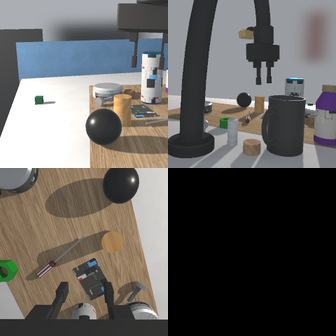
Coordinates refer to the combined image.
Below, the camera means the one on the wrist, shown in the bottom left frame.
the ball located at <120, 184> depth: 0.18 metres
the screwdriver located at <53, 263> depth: 0.26 metres
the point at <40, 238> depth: 0.26 metres
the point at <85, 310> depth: 0.26 metres
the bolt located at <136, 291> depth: 0.27 metres
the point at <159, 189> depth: 0.24 metres
